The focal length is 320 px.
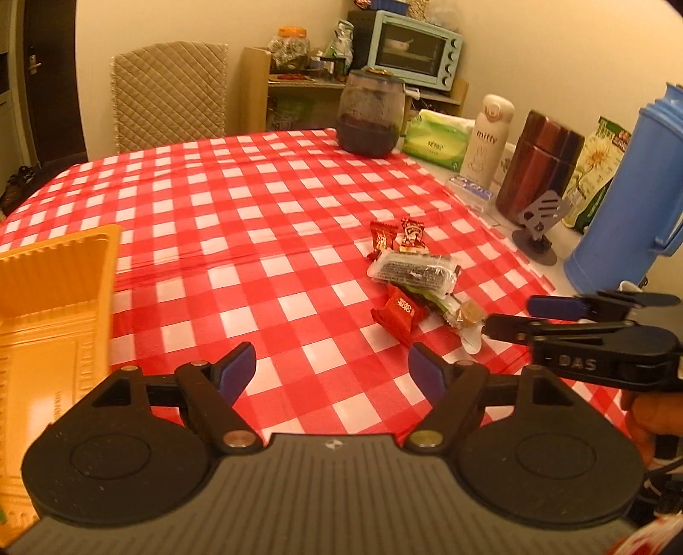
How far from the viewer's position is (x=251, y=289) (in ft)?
0.967

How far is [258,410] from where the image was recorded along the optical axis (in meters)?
0.209

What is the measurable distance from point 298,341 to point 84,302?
0.710ft

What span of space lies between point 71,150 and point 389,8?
9.563ft

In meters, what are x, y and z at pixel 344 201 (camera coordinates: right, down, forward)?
(0.016, -0.095, 0.440)

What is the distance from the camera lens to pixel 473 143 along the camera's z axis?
0.515 meters

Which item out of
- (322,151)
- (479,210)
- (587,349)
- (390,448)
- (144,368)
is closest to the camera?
(390,448)

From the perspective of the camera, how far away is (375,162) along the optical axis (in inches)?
22.24

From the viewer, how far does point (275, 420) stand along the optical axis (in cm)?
20.5

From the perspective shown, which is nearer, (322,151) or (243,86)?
(322,151)

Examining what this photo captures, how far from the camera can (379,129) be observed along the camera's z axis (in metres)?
0.541

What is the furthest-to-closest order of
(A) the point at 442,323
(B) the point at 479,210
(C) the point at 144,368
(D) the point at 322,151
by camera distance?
(D) the point at 322,151 > (B) the point at 479,210 > (A) the point at 442,323 > (C) the point at 144,368

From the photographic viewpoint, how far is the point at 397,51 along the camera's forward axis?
105.9 cm

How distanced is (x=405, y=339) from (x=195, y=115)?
43.49 inches

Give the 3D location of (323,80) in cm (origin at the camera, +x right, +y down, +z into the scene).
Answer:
(-3.3, -69.7, 102.5)

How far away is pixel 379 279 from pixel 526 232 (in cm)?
32.0

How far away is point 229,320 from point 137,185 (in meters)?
0.302

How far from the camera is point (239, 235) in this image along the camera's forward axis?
352mm

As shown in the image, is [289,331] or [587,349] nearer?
[587,349]

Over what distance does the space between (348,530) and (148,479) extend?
0.037m

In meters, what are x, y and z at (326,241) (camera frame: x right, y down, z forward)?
(-0.007, -0.031, 0.364)

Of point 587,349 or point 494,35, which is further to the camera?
point 494,35

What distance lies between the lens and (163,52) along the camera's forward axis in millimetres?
788
